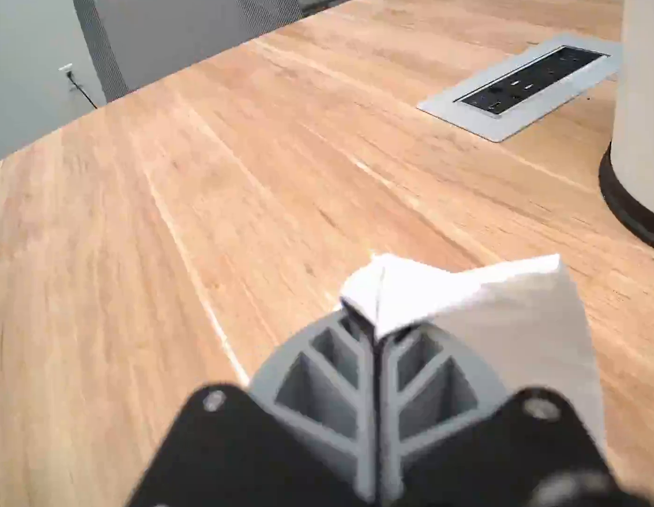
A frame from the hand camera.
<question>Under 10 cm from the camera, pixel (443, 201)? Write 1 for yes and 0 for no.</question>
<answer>0</answer>
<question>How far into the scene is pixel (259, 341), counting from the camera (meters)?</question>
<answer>0.293 m.</answer>
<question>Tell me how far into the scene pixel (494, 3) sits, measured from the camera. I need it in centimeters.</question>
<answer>65.7 cm.</answer>
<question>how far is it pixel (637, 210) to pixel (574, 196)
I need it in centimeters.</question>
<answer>5.1 cm.</answer>
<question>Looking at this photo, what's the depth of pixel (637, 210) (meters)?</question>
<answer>0.261 m.</answer>
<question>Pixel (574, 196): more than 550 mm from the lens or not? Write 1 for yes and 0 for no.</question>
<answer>0</answer>
